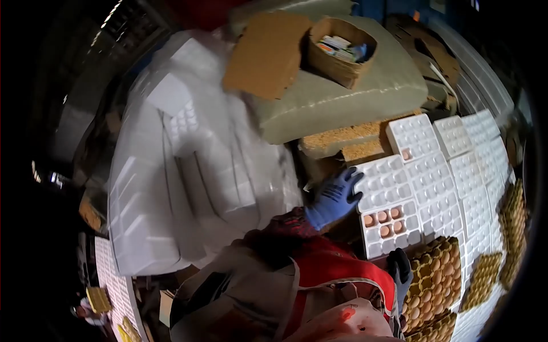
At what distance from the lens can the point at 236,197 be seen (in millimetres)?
562

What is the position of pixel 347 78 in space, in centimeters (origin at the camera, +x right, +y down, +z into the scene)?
(21.7, -26.1, 40.9)

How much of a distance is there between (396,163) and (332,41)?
1.869ft

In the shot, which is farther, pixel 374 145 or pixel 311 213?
pixel 374 145

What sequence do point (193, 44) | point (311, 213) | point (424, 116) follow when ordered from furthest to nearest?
point (193, 44) > point (424, 116) > point (311, 213)

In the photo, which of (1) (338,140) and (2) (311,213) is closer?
(2) (311,213)

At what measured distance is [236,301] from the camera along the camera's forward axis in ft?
0.517

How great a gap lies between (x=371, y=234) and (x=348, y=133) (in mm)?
430

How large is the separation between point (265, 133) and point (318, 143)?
0.920ft

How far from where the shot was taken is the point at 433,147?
51.2 centimetres

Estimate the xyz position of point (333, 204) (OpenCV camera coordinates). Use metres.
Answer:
(0.134, 0.072, 0.353)

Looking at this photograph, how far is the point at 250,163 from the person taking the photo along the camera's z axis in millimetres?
564

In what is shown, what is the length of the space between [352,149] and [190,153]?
2.308 ft

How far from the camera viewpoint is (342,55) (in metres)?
0.403

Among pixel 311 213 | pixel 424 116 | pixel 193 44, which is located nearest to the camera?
pixel 311 213

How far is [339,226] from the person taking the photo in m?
1.133

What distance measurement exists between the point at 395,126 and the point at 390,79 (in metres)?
0.239

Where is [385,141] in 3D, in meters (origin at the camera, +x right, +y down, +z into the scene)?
(0.524, -0.134, 0.668)

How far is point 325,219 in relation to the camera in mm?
350

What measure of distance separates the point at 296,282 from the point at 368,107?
1.874 feet

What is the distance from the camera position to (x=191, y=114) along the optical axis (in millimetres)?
693

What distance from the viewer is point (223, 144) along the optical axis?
2.044ft
